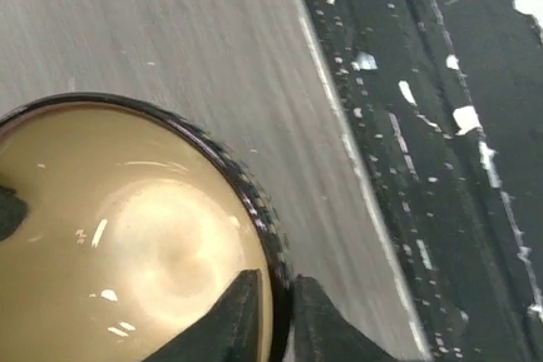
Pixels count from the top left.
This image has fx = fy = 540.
Counting only the direction the gripper points, the brown bowl at pixel (137, 238) is ahead of the jaw tips by 0.032 m.
The left/right gap between the gripper fingers and the brown bowl at pixel (137, 238) measures 0.048 m left.
